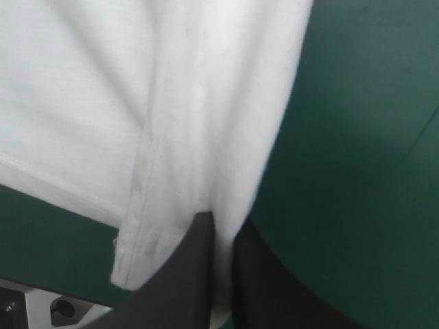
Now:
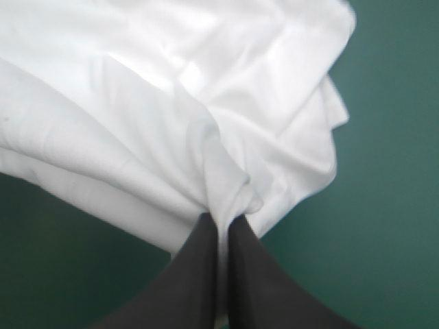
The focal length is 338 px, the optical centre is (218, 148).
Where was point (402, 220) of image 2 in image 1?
out of view
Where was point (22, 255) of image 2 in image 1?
out of view
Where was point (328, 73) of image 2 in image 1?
out of view
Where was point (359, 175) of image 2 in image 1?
out of view
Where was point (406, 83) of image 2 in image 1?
out of view
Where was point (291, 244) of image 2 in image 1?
out of view
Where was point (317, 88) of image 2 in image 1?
out of view
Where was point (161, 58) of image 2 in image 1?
out of view
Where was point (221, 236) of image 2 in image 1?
moved
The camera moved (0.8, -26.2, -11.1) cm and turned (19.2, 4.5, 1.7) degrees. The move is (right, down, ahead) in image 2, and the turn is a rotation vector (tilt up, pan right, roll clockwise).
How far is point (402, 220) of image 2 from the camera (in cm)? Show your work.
Same point in image 1: out of view, so can't triangulate
Depth by eye ≈ 23.8 cm
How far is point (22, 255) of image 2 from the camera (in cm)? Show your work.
Same point in image 1: out of view, so can't triangulate
Depth by eye ≈ 27.0 cm
